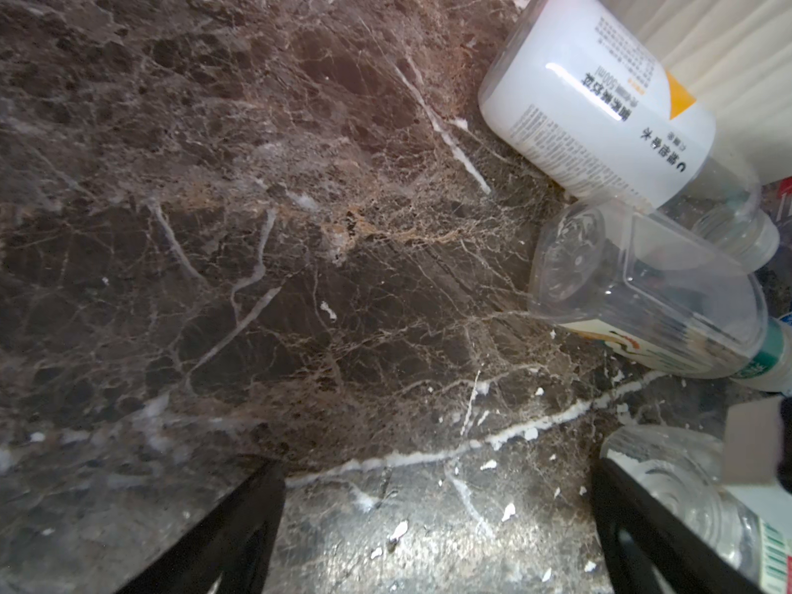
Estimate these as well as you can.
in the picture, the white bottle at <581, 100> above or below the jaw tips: above
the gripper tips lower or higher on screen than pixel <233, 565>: higher
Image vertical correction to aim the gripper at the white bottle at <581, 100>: up
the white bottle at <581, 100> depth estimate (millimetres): 146
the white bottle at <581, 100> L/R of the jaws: right
